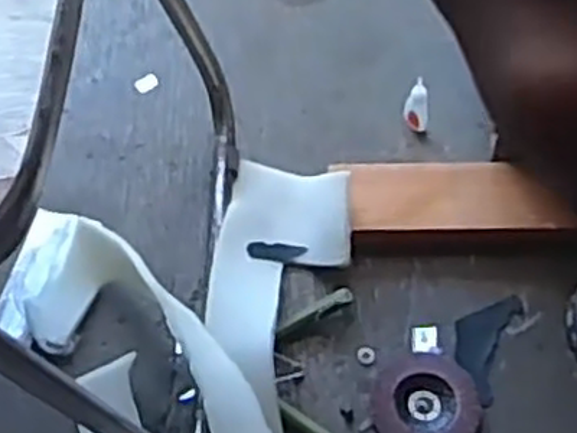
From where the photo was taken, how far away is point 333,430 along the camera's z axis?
85.4cm

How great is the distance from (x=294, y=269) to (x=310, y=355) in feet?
0.293

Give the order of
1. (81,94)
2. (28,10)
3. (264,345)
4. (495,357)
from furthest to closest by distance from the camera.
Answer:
(81,94), (495,357), (264,345), (28,10)

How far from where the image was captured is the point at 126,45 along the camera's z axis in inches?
42.13

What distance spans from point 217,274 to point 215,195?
11.2 cm

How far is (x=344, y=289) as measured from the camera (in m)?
0.907

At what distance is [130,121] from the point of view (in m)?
1.014

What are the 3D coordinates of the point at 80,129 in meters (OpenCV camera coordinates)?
(-0.225, -0.095, 1.011)

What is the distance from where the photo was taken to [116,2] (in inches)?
43.26

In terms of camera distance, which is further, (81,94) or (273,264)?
(81,94)

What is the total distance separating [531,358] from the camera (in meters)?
0.893

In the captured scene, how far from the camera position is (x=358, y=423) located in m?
0.858

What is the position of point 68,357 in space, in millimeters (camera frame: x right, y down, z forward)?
(-209, 134, 879)

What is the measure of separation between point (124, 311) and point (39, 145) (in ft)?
1.294

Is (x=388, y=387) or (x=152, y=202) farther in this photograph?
(x=152, y=202)

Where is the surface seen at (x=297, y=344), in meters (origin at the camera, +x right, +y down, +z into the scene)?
(0.009, 0.122, 0.904)

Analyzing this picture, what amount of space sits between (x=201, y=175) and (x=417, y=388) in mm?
309

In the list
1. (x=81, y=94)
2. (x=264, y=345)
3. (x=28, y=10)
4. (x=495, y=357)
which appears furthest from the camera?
(x=81, y=94)

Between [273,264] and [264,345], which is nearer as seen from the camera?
[264,345]

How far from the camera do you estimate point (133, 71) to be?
105.3cm

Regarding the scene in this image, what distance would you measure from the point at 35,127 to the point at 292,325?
435 mm

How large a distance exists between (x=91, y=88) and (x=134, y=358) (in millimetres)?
333

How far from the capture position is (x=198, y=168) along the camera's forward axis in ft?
3.245
